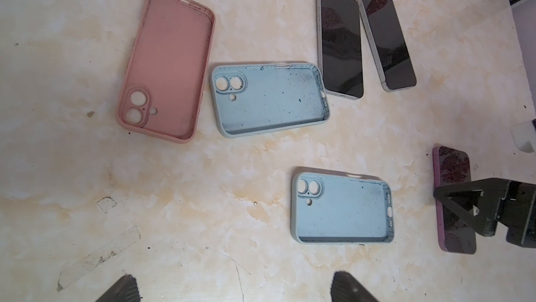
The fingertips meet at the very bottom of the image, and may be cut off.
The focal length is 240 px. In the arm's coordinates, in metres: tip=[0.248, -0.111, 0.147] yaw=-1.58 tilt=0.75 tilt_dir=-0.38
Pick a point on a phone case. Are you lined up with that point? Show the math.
Phone case: at (163, 86)
Where the gripper would land, going straight down: (184, 247)
Error right in the image ≈ -0.028 m
Error up in the image ≈ 0.146 m
Image right, in the arm's axes = (cos(yaw), sin(yaw)) = (cos(-1.58), sin(-1.58)) = (-0.009, -1.000)
Image up, in the arm's axes = (-sin(yaw), cos(yaw)) = (1.000, -0.009)
Move = error right × image right + error up × image up = -0.028 × (-0.009, -1.000) + 0.146 × (1.000, -0.009) = (0.146, 0.027) m
New position = tip + move = (0.248, -0.111) + (0.146, 0.027) = (0.394, -0.084) m
Length of the move = √(0.146² + 0.027²) = 0.148 m
Lined up (within 0.02 m)? 0.148 ≥ 0.02, so no
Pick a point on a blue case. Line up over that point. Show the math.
Blue case: at (345, 213)
Where the gripper would land, going straight down: (184, 247)
Error right in the image ≈ 0.196 m
Error up in the image ≈ 0.029 m
Image right, in the arm's axes = (cos(yaw), sin(yaw)) = (cos(-1.58), sin(-1.58)) = (-0.009, -1.000)
Image up, in the arm's axes = (-sin(yaw), cos(yaw)) = (1.000, -0.009)
Move = error right × image right + error up × image up = 0.196 × (-0.009, -1.000) + 0.029 × (1.000, -0.009) = (0.027, -0.196) m
New position = tip + move = (0.248, -0.111) + (0.027, -0.196) = (0.275, -0.307) m
Length of the move = √(0.027² + (-0.196)²) = 0.198 m
Lined up before moving (within 0.02 m)? 0.198 ≥ 0.02, so no
